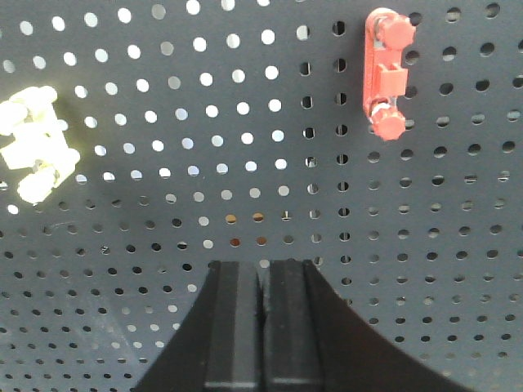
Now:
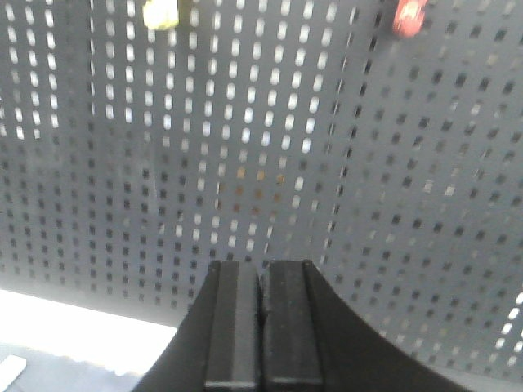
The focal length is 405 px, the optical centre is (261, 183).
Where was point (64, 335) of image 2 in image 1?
out of view
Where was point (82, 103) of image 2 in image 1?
[5, 265]
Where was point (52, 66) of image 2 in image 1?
out of view
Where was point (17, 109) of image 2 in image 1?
out of view
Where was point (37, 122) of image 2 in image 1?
out of view
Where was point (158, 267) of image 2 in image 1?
out of view
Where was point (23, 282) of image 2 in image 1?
out of view
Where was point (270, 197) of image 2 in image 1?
hidden
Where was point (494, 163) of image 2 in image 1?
out of view
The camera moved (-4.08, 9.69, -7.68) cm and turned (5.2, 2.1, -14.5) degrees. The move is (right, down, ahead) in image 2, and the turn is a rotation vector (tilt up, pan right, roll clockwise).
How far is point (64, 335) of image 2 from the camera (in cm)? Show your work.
Same point in image 1: out of view, so can't triangulate
Depth ≈ 39.7 cm
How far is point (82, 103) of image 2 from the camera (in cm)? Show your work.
Same point in image 1: (5, 265)
Lens distortion: small
With the camera's turn undone = (5, 265) rotated by (-5.2, -2.1, 14.5) degrees = (-38, 234)
Shift in y = 234 - 103 = 131 px
Pixels from centre = 234 - 183 = 51 px
Depth = (focal length × move down - pixels from centre × move ahead) / shift = (405 × 9.69 - 51 × (-7.68)) / 131 = (3924.45 - (-391.68)) / 131 = 4316.13 / 131 = 32.9 cm
